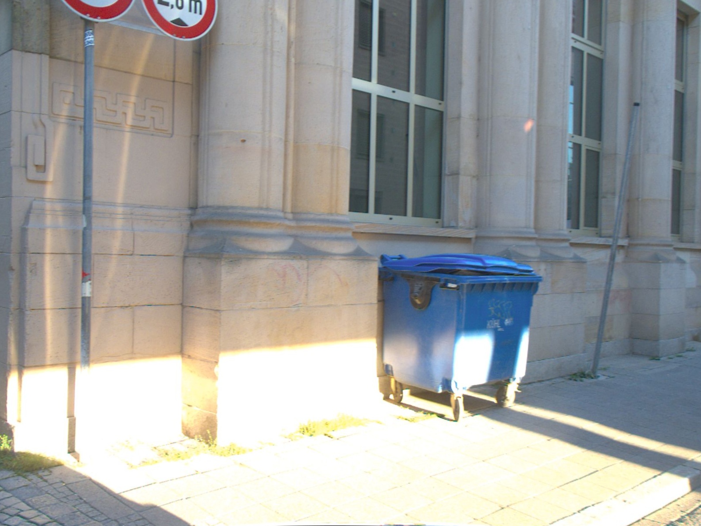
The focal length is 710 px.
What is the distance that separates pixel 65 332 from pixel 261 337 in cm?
133

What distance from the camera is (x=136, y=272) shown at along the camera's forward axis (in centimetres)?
497

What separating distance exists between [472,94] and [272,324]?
4012 mm

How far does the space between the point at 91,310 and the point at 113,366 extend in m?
0.48

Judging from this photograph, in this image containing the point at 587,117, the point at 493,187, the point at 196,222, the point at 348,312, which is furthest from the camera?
the point at 587,117

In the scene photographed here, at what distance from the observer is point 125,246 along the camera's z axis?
16.1ft

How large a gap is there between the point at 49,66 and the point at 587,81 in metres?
7.75

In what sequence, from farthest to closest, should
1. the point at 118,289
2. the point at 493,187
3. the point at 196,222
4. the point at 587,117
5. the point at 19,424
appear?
1. the point at 587,117
2. the point at 493,187
3. the point at 196,222
4. the point at 118,289
5. the point at 19,424

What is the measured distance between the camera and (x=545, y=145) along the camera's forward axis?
324 inches

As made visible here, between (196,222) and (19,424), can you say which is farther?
(196,222)

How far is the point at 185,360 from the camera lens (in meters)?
5.25

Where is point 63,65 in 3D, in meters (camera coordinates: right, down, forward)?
(-1.91, -1.25, 4.66)

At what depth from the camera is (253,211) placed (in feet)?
16.9

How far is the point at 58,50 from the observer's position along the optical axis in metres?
4.68

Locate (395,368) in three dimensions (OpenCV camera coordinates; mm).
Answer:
(418, 932, 6552)

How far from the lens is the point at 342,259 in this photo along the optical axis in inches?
225

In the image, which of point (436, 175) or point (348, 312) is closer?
point (348, 312)

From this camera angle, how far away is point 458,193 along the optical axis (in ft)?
25.7

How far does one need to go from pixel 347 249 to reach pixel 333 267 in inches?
8.6

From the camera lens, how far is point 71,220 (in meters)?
4.66

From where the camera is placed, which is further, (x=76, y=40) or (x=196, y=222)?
(x=196, y=222)

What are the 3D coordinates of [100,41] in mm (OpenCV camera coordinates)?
(-1743, -1471, 4883)

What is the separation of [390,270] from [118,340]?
261 cm
